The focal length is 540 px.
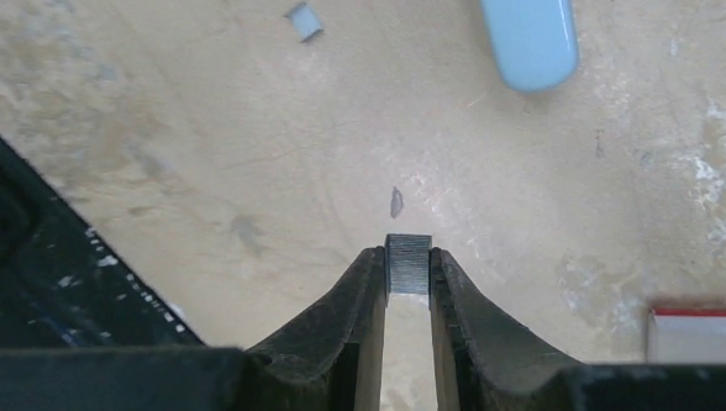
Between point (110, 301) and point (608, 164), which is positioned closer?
point (608, 164)

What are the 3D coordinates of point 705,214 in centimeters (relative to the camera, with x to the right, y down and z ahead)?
(14.2, 0.4, 20.9)

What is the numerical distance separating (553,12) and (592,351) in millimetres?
161

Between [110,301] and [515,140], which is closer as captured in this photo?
[515,140]

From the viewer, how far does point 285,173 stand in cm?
25.4

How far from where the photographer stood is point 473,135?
0.735 feet

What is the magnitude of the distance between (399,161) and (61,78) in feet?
0.552

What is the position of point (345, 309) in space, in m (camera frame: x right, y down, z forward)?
(-0.003, 0.019, 0.102)

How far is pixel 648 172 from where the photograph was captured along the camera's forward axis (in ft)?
0.689

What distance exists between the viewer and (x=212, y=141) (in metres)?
0.258

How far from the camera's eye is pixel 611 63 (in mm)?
200

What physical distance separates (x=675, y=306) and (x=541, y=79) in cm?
12.9

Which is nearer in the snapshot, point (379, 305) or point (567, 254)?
point (379, 305)

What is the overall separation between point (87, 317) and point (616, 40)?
305mm

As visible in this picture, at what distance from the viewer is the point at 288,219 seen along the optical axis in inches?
10.33

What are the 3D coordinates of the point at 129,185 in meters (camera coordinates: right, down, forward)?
(-0.116, -0.010, 0.280)

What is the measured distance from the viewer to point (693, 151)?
20.2cm

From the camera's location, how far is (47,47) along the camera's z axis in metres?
0.264

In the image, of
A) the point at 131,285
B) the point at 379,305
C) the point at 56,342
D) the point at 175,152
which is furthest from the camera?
the point at 56,342

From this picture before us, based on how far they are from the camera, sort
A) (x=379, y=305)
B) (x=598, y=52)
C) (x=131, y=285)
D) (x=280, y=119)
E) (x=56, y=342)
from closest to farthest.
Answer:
(x=379, y=305) → (x=598, y=52) → (x=280, y=119) → (x=131, y=285) → (x=56, y=342)

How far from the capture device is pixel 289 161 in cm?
25.1

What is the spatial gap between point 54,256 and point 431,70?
22.8 centimetres
